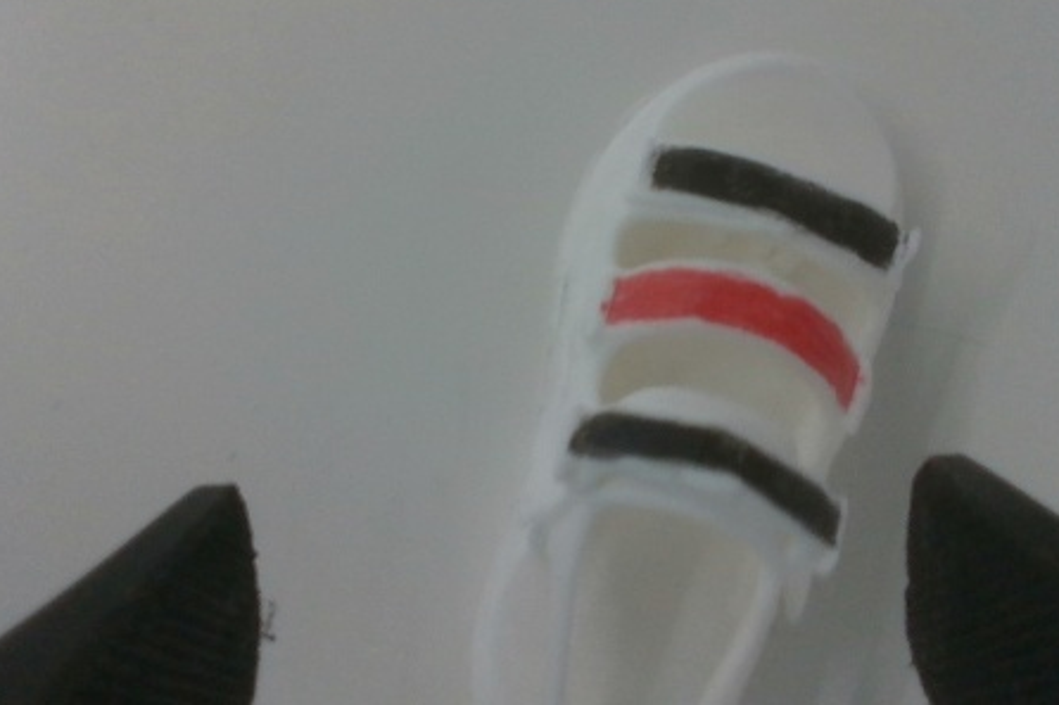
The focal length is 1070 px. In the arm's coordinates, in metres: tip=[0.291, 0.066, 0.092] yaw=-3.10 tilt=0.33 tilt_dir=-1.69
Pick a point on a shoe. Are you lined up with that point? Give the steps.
Shoe: pixel (713, 352)
Spot straight below the gripper: (576, 493)
Offset right in the image ≈ 0.021 m
Offset up in the image ≈ 0.018 m
Image right, in the arm's axes = (cos(yaw), sin(yaw)) = (cos(-3.10), sin(-3.10)) = (-0.999, -0.042)
Image up, in the arm's axes = (-sin(yaw), cos(yaw)) = (0.042, -0.999)
Move = offset right * image right + offset up * image up = 0.021 * (-0.999, -0.042) + 0.018 * (0.042, -0.999) = (-0.020, -0.019) m
Target = tip + move = (0.291, 0.066) + (-0.020, -0.019) = (0.271, 0.047) m
Length of the move = sqrt((-0.020)^2 + (-0.019)^2) = 0.028 m
Lined up (within 0.02 m)? 0.028 >= 0.02, so no
